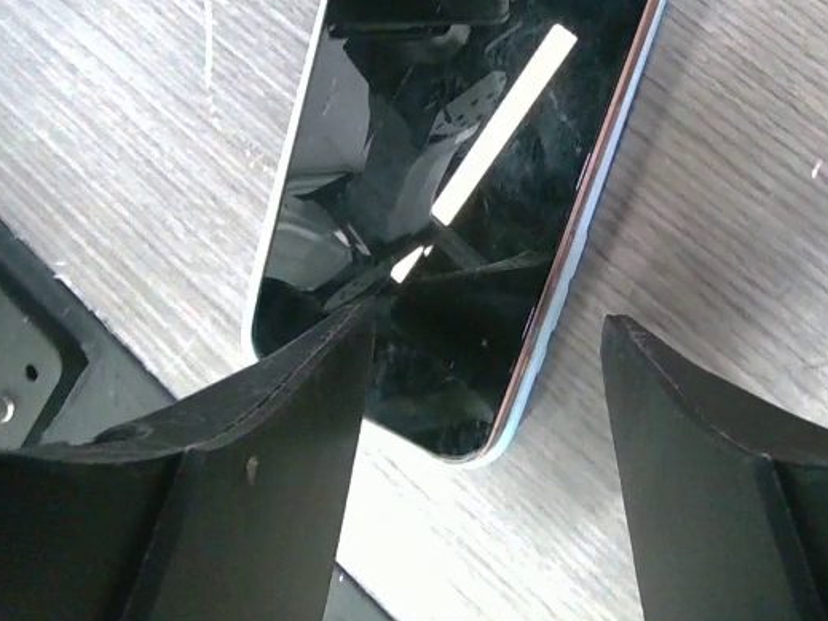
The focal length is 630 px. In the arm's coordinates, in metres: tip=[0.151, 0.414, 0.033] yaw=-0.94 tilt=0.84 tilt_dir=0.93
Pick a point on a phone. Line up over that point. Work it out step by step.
Phone: pixel (490, 8)
Going straight down, the gripper lands at: (484, 329)
Offset right in the image ≈ 0.002 m
Offset up in the image ≈ 0.074 m
Image right, in the arm's axes = (cos(yaw), sin(yaw)) = (cos(-0.94), sin(-0.94)) = (0.590, -0.808)
Image up, in the arm's axes = (-sin(yaw), cos(yaw)) = (0.808, 0.590)
Move = offset right · image right + offset up · image up = 0.002 · (0.590, -0.808) + 0.074 · (0.808, 0.590) = (0.061, 0.042) m
Goal = tip + move = (0.151, 0.414) + (0.061, 0.042) = (0.212, 0.456) m
Distance to move = √(0.061² + 0.042²) = 0.074 m
Lined up to begin with (within 0.02 m)? 0.074 ≥ 0.02, so no
